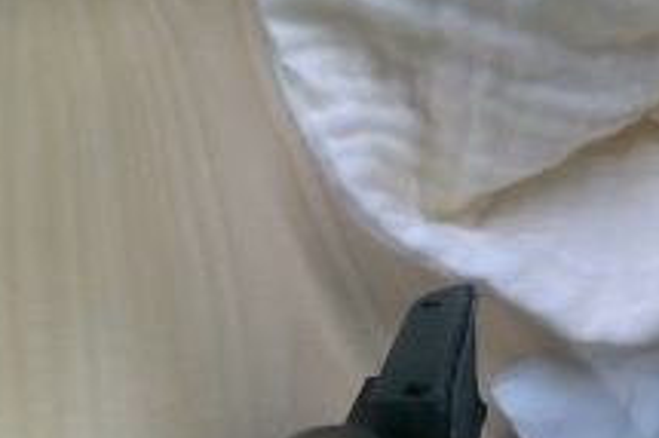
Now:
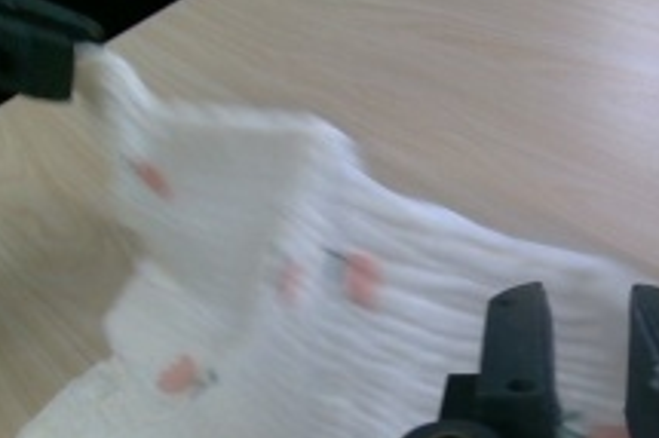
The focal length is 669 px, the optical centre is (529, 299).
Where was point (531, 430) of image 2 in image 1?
on the gripper
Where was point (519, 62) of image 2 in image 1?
out of view
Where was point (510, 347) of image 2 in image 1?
on the gripper
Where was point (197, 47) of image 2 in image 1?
out of view
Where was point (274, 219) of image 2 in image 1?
out of view
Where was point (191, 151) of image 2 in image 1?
out of view
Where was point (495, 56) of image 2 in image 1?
out of view
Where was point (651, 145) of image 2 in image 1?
out of view
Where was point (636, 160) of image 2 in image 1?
out of view
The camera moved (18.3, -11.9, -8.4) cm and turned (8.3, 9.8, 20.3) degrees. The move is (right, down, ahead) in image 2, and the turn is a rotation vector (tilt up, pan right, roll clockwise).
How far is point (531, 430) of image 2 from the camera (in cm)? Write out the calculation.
Same point in image 1: it moves with the camera, so can't triangulate
Depth by eye ≈ 7.2 cm
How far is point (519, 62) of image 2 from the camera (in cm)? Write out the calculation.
Same point in image 1: out of view, so can't triangulate
Depth by eye ≈ 38.2 cm
